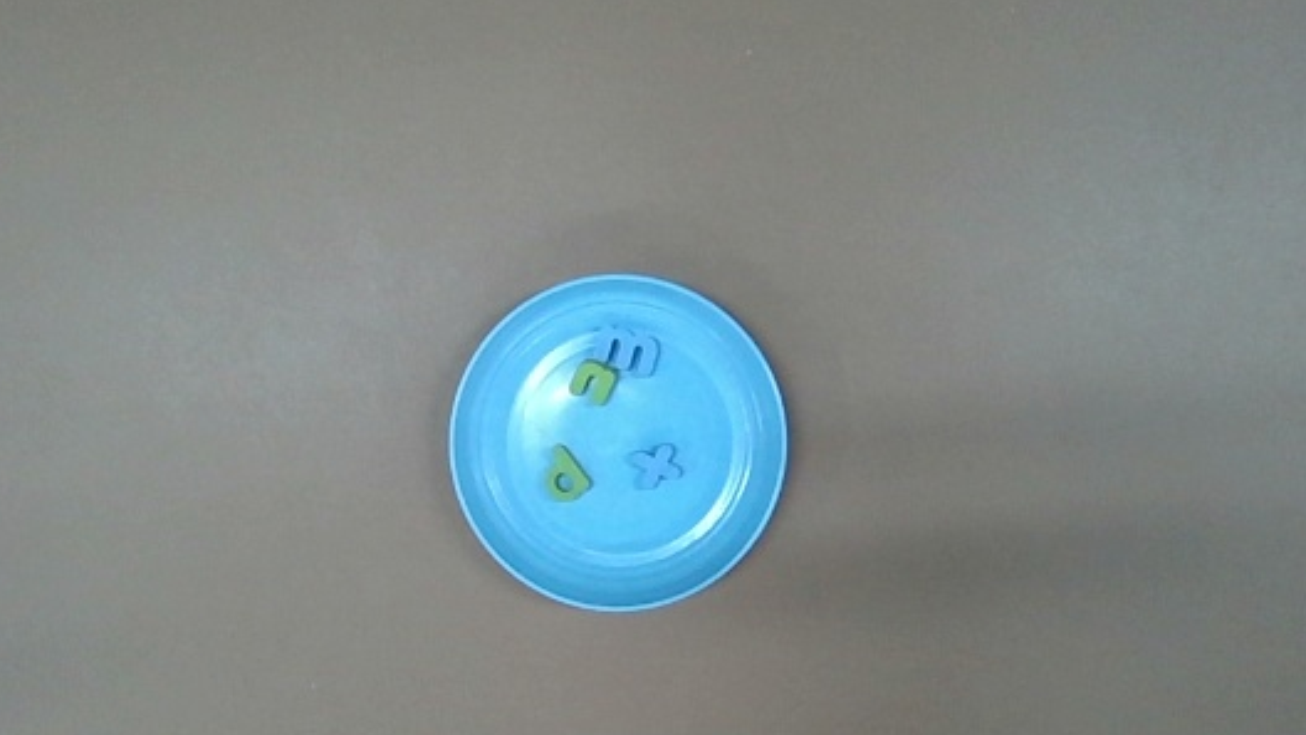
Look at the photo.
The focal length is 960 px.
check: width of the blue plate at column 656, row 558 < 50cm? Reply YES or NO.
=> YES
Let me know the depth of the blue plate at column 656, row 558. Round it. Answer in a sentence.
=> From where the picture was taken, the blue plate at column 656, row 558 is about 23in away.
